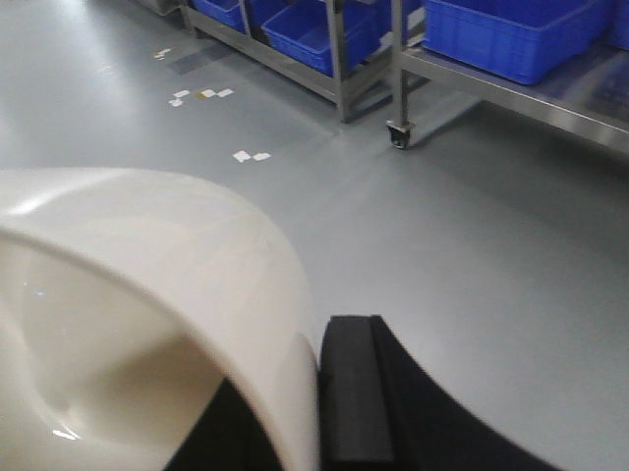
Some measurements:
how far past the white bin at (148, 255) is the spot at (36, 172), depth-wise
approx. 0.02 meters
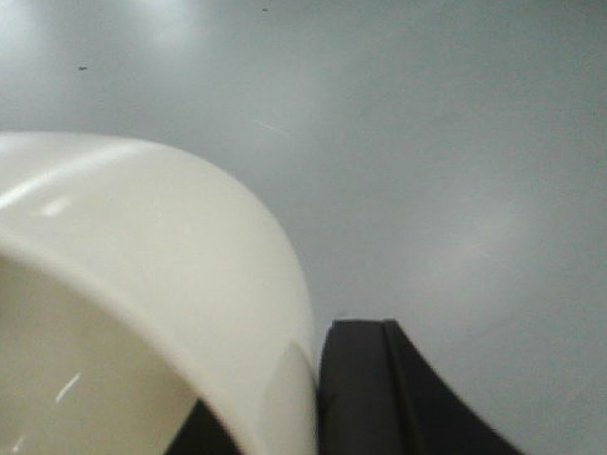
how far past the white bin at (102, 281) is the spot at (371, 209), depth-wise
approx. 1.43 meters
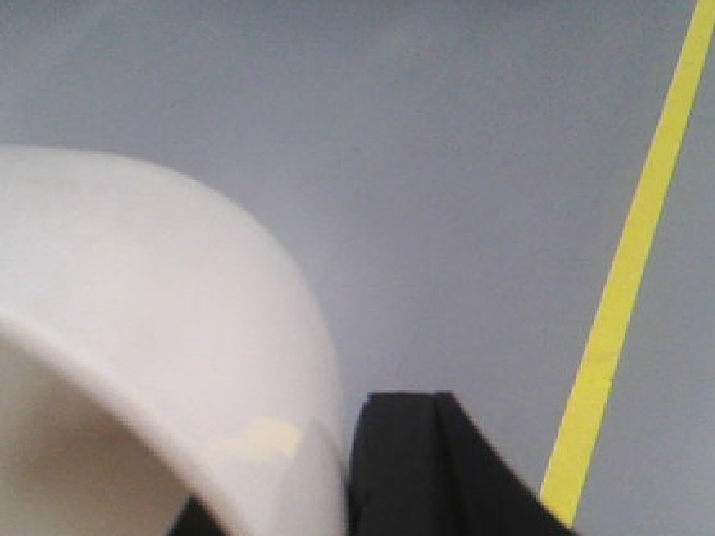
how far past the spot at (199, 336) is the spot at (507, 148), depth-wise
approx. 1.57 meters
